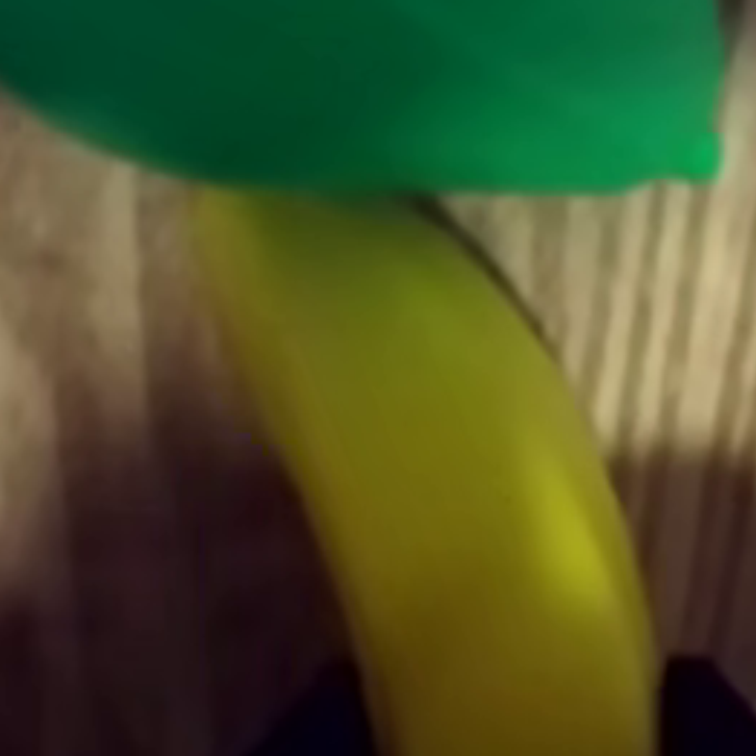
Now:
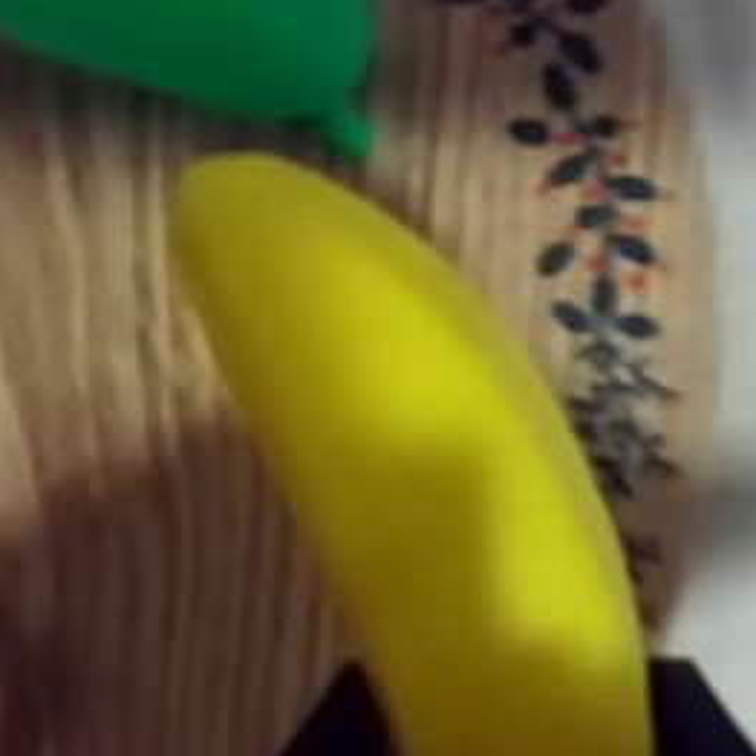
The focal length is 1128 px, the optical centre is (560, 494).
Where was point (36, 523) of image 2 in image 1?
[187, 645]
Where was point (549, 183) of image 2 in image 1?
out of view
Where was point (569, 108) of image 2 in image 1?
out of view
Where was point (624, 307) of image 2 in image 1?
out of view
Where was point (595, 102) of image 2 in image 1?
out of view
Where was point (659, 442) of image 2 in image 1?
out of view
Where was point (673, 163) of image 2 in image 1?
out of view
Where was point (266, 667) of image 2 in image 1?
out of view
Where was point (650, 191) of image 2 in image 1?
out of view
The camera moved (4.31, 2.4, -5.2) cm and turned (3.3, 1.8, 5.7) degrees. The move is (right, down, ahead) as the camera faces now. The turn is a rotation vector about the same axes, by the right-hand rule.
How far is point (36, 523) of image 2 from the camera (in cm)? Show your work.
Match in image 1: (187, 645)
Lens distortion: too large to triangulate
Depth ≈ 17.3 cm
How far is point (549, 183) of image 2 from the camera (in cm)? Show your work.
Match in image 1: out of view, so can't triangulate
Depth ≈ 18.4 cm
